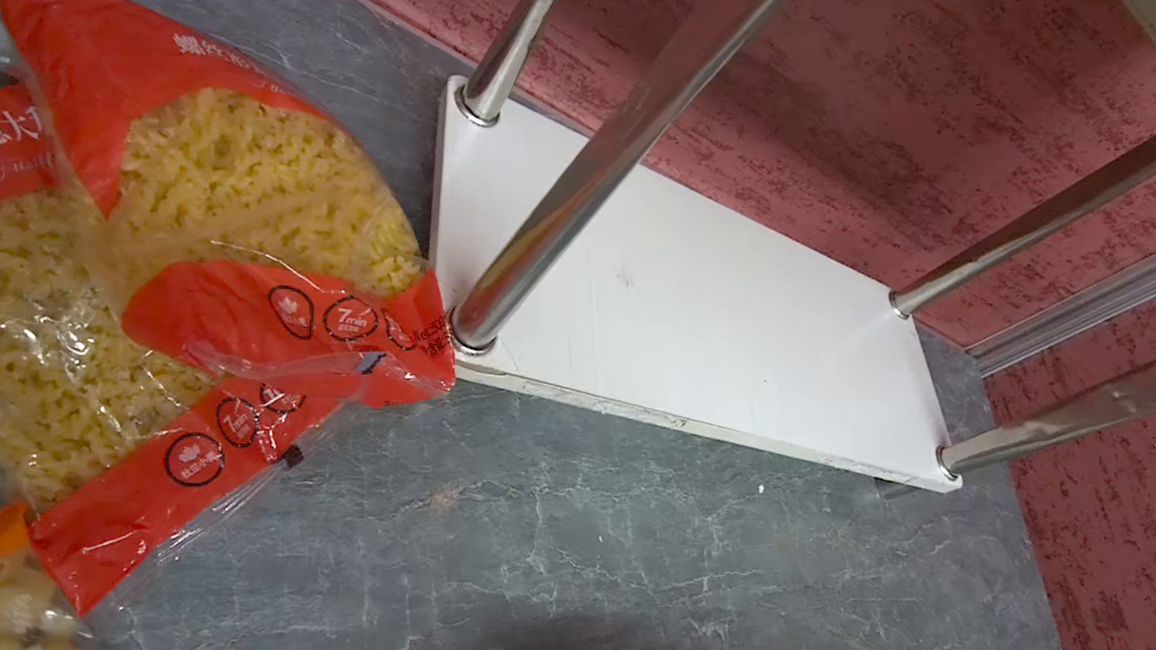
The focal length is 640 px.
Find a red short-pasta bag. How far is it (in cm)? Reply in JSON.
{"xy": [257, 264], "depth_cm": 24.2}
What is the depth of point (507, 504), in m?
0.39
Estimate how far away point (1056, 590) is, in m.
0.77
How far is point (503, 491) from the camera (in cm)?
39.0
